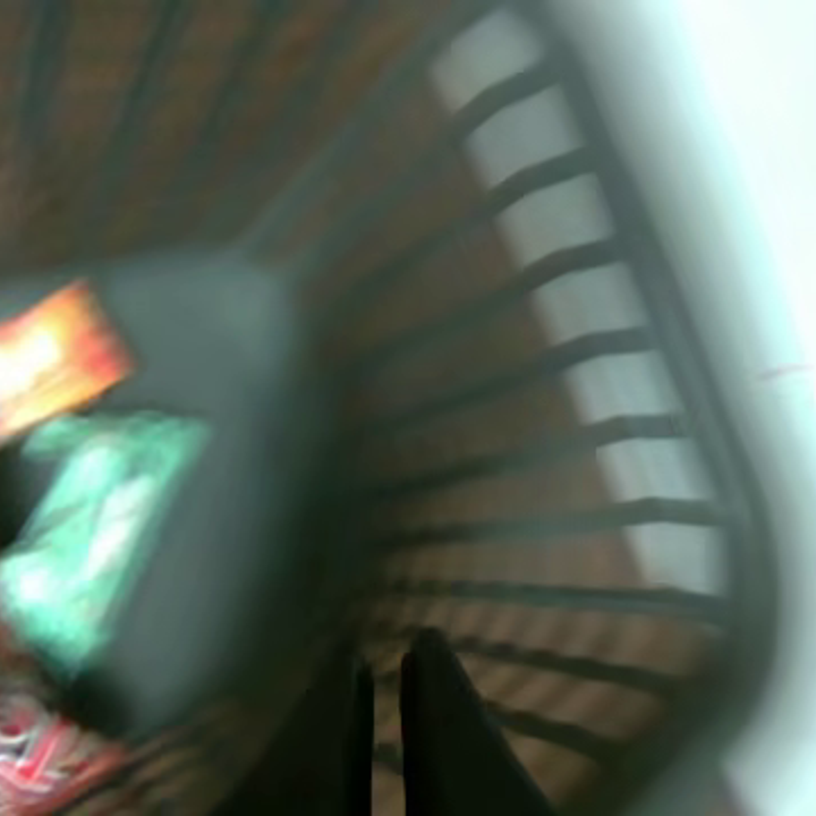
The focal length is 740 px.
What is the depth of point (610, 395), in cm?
29.0
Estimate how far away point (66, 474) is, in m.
0.366
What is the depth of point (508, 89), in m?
0.281
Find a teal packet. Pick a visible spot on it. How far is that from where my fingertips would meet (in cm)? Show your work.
Where the fingertips would meet: at (376, 669), depth ≈ 9.5 cm
Teal packet: at (69, 570), depth ≈ 35.5 cm
Ahead = object depth - fingertip depth = 35.5 - 9.5 = 26.0 cm
Right of the fingertips ≈ -15.1 cm
Down from the fingertips ≈ 4.4 cm
Distance = √(ahead² + right² + down²) = √(26.0² + (-15.1)² + 4.4²) = 30.4 cm
